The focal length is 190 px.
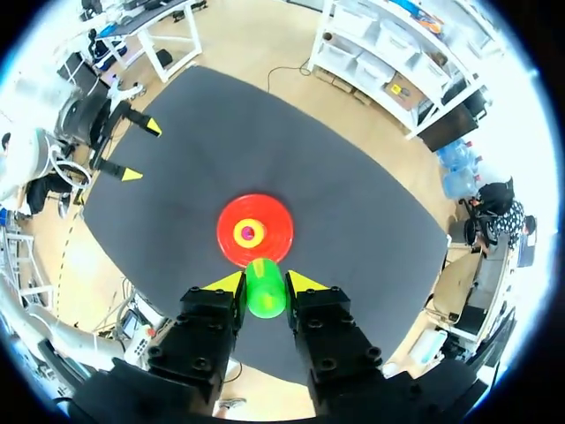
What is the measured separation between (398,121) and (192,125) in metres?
1.720

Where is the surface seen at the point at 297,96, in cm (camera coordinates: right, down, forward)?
(20.1, -87.8, 130.4)

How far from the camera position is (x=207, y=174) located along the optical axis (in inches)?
17.07

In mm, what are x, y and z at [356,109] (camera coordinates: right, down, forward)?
(704, -806, 1298)

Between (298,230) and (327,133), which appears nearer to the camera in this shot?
(298,230)

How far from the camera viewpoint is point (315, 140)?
46.2 cm

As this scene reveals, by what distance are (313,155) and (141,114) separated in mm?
404

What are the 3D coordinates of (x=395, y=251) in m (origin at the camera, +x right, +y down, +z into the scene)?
(0.346, 0.127, 0.432)

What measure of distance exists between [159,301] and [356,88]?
1.911 meters

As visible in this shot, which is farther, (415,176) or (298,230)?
(415,176)

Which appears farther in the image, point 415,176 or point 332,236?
point 415,176

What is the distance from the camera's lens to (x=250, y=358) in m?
0.371

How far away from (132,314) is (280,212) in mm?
1050

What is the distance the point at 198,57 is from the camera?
135.4 centimetres

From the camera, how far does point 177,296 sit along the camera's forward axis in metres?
0.386

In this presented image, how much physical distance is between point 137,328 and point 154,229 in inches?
12.83

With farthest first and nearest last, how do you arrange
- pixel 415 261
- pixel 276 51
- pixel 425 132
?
pixel 276 51 > pixel 425 132 > pixel 415 261

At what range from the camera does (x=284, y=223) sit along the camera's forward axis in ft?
1.329

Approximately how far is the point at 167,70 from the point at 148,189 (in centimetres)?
166.6

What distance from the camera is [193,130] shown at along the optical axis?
0.448 meters

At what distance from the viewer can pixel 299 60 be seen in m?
1.368

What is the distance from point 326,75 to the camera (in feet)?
4.196

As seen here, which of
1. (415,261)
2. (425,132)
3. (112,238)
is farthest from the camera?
(425,132)
